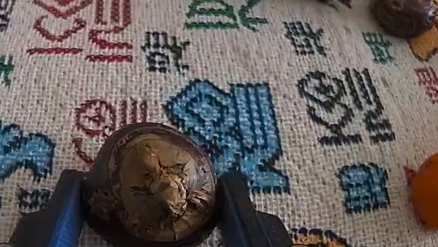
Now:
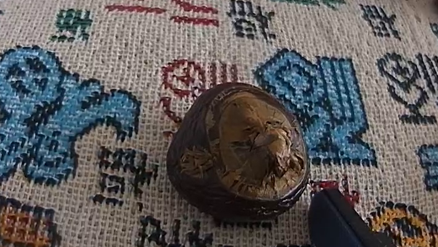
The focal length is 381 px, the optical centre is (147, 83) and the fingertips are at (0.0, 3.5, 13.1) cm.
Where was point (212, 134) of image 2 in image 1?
[114, 178]
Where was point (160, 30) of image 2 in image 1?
[75, 71]
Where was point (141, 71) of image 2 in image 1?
[57, 114]
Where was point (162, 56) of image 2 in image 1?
[76, 97]
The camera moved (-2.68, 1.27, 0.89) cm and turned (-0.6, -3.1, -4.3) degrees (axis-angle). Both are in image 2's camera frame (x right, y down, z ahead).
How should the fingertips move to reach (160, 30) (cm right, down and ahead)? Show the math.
Same point in image 1: (75, 71)
Lens distortion: small
Without the rotation = (75, 71) rotated by (0.6, 3.1, 4.3) degrees = (97, 63)
Parallax in x = 97 - 160 = -63 px
Pixels from centre = 97 - 147 = -50 px
Depth = (focal length * move right - pixels from centre * move ahead) / parallax = (381 * (-2.68) - (-50) * 0.89) / (-63) = (-1021.08 - (-44.5)) / (-63) = -976.58 / (-63) = 15.5 cm
Right of the camera = (x - centre x) * depth / focal length = (160 - 147) * 15.5 / 381 = 0.5 cm
Down from the camera = (y - centre y) * depth / focal length = (30 - 83) * 15.5 / 381 = -2.2 cm
From the fingertips = (right, down, depth) - fingertips = (0.5, -2.2, 15.5) - (0.0, 3.5, 13.1) = (0.5, -5.7, 2.4) cm
If I closed now, would that point be between the fingertips? no
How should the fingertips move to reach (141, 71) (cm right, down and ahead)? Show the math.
Same point in image 1: (57, 114)
Lens distortion: small
Without the rotation = (57, 114) rotated by (0.6, 3.1, 4.3) degrees = (77, 104)
Parallax in x = 77 - 141 = -64 px
Pixels from centre = 77 - 147 = -70 px
Depth = (focal length * move right - pixels from centre * move ahead) / parallax = (381 * (-2.68) - (-70) * 0.89) / (-64) = (-1021.08 - (-62.3)) / (-64) = -958.78 / (-64) = 15.0 cm
Right of the camera = (x - centre x) * depth / focal length = (141 - 147) * 15.0 / 381 = -0.2 cm
Down from the camera = (y - centre y) * depth / focal length = (71 - 83) * 15.0 / 381 = -0.5 cm
From the fingertips = (right, down, depth) - fingertips = (-0.2, -0.5, 15.0) - (0.0, 3.5, 13.1) = (-0.2, -4.0, 1.9) cm
If I closed now, would that point be between the fingertips? no
